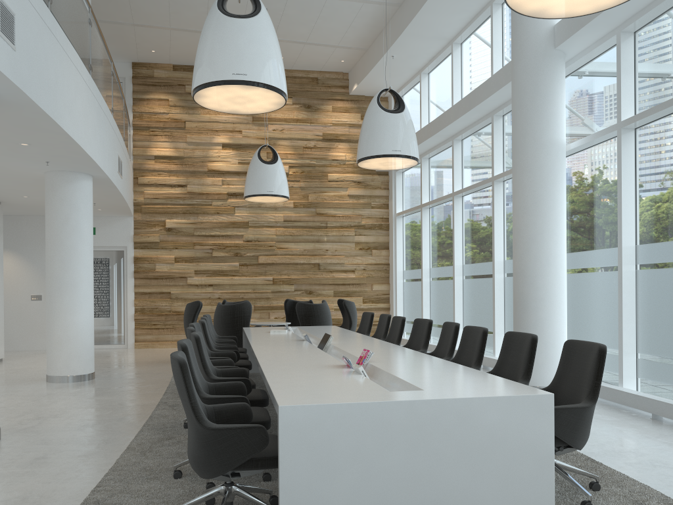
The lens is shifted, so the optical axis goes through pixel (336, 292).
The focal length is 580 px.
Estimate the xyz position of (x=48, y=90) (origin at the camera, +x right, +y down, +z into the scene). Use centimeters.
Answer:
(-289, -203, 585)

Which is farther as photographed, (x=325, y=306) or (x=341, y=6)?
(x=341, y=6)

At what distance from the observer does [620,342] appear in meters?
6.63

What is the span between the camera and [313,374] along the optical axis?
3985 mm

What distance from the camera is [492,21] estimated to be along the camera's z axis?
9697 millimetres

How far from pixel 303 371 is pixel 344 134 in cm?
1115

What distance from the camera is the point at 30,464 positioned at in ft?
14.6

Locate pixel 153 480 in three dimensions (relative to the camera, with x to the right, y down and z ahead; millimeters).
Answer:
(-1261, 1295, 4014)

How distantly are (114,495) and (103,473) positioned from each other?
0.58 m

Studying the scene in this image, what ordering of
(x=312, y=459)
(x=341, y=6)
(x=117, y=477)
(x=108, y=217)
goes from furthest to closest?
(x=108, y=217), (x=341, y=6), (x=117, y=477), (x=312, y=459)

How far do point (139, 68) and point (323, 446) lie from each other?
43.0 feet

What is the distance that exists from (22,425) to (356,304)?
30.9 feet

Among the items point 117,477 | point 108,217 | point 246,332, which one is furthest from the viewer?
point 108,217

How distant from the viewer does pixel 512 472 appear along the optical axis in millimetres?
3130

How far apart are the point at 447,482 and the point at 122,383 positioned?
258 inches

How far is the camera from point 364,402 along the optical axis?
2.98m

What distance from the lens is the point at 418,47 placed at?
1159cm

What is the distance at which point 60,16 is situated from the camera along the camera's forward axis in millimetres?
6448

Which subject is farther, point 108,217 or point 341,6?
point 108,217

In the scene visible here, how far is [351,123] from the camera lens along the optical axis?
47.2 ft

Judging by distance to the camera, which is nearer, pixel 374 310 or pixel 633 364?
pixel 633 364

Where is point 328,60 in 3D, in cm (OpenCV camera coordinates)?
(-19, -543, 1360)

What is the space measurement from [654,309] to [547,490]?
13.1ft
